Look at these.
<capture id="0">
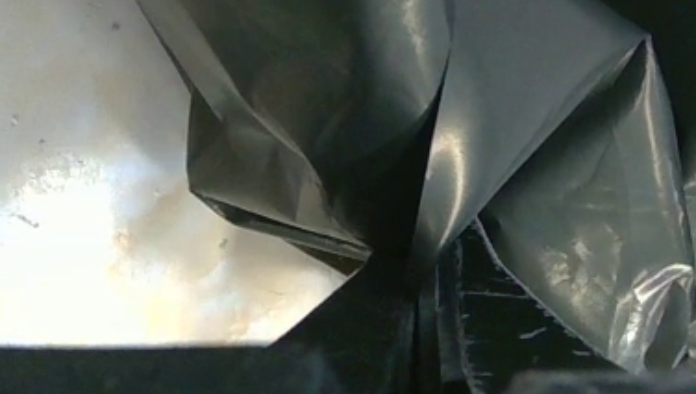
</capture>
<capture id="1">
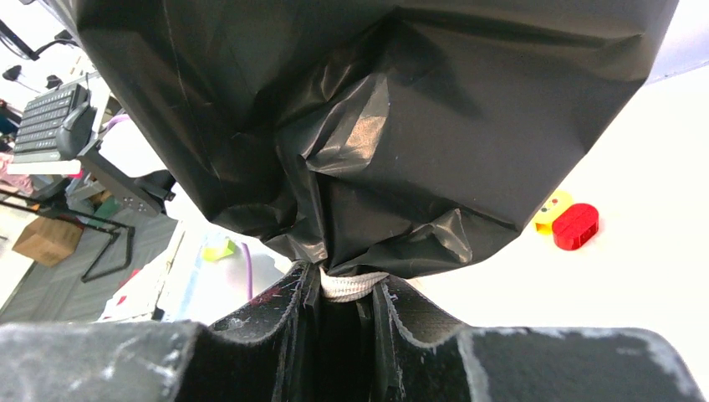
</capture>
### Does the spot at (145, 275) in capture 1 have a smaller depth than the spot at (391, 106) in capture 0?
No.

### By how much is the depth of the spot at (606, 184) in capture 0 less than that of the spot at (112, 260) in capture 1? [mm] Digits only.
2497

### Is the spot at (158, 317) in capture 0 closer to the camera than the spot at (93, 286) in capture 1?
Yes.

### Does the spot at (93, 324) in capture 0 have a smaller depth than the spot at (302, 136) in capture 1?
No.

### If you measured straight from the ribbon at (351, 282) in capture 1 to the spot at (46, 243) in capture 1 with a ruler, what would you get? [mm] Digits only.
3814

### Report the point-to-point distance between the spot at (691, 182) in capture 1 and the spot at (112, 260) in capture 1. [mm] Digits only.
3138

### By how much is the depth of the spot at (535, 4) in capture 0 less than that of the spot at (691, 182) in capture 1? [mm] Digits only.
349

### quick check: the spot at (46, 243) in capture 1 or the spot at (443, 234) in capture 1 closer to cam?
spot at (443, 234) in capture 1

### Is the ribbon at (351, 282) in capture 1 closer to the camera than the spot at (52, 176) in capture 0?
Yes.

